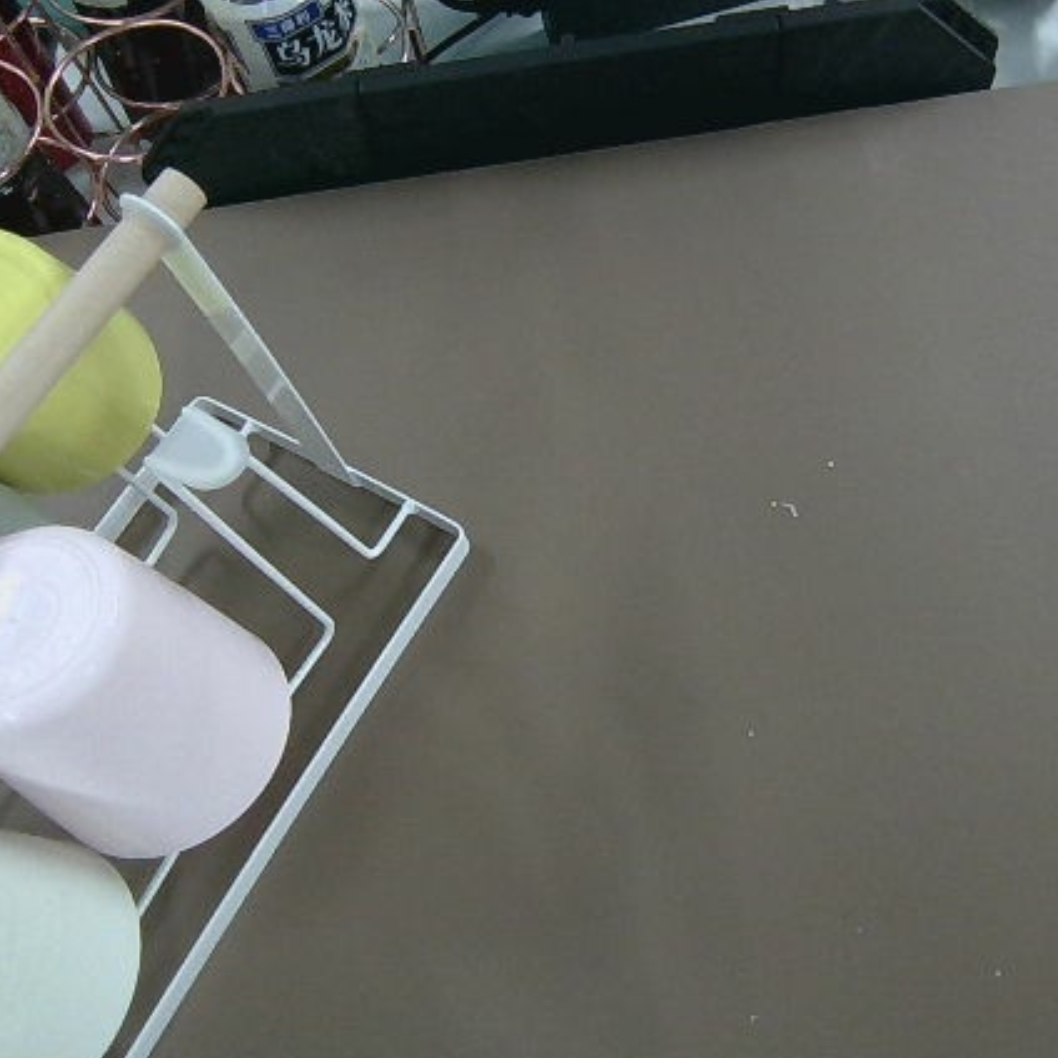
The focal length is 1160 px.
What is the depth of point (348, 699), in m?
0.433
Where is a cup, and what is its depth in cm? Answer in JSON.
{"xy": [106, 694], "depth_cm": 28.1}
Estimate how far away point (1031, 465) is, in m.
0.466
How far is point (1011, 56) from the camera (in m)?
0.662
